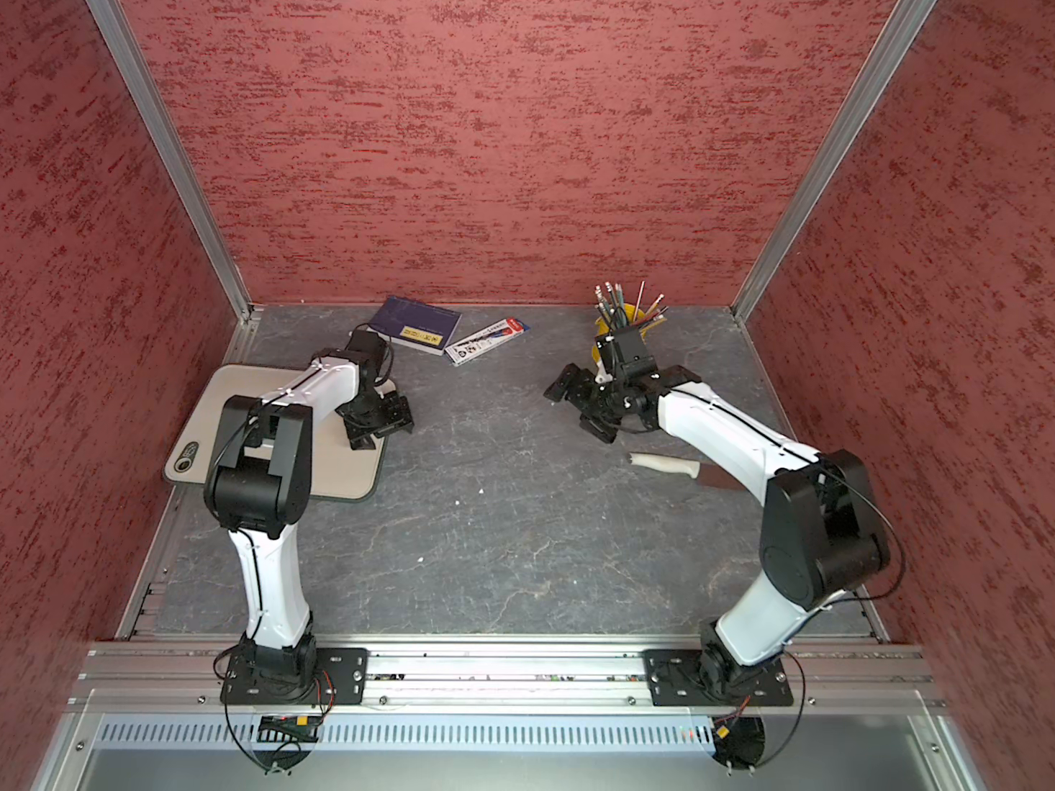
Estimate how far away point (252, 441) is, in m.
0.580
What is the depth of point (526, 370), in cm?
112.2
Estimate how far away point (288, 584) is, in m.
0.619
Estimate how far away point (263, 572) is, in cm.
58.3
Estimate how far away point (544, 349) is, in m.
1.159
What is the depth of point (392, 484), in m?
0.951
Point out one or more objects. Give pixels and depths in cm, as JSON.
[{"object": "white red pen package", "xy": [499, 333], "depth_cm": 116.2}]
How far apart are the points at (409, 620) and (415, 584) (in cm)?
5.5
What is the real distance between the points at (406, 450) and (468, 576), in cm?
25.9
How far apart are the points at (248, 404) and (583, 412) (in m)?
0.494
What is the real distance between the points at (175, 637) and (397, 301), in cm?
76.4
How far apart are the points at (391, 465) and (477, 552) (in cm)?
22.5
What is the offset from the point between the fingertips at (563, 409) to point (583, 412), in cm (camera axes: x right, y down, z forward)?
1.3, -0.5, -10.2
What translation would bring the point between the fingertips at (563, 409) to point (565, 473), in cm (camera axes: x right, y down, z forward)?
1.1, 12.4, 4.6
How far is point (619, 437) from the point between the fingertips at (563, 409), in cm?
16.7
